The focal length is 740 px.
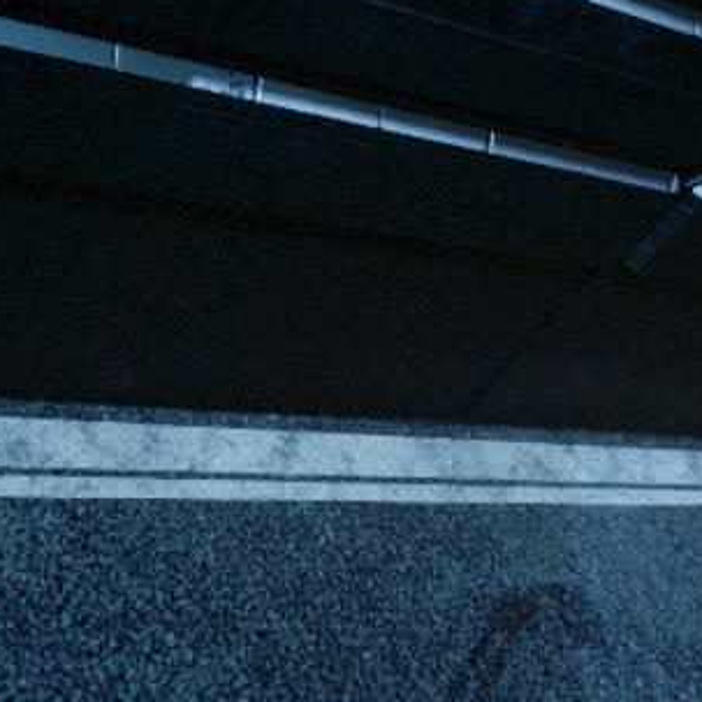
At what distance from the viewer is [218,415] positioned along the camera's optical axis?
6351 mm

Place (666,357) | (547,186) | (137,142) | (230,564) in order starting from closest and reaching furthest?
1. (137,142)
2. (547,186)
3. (230,564)
4. (666,357)

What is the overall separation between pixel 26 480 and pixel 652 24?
486cm

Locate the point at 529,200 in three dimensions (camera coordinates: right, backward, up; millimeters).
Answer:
(1112, -5089, 963)

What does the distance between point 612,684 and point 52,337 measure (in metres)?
5.27

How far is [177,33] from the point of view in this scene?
355cm

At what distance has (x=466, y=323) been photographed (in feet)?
20.7

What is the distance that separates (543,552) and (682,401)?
101 inches

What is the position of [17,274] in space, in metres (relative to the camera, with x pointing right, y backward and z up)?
(-2.19, -4.61, 0.50)

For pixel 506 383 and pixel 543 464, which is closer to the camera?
pixel 506 383

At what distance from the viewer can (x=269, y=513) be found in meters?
5.92

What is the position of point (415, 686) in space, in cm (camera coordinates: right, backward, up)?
(45, -549, -250)

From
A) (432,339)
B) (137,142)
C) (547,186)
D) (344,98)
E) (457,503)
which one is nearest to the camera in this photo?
(137,142)

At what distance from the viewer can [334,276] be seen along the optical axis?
5.45 m

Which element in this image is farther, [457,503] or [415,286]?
[457,503]

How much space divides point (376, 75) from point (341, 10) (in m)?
0.42

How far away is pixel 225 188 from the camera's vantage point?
432 cm

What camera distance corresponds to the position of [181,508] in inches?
220

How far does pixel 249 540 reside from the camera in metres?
5.67

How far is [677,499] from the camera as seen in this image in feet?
27.3

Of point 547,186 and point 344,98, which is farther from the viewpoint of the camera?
point 547,186

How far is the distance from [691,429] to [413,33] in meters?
6.61

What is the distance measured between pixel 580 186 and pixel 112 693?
4.45 metres
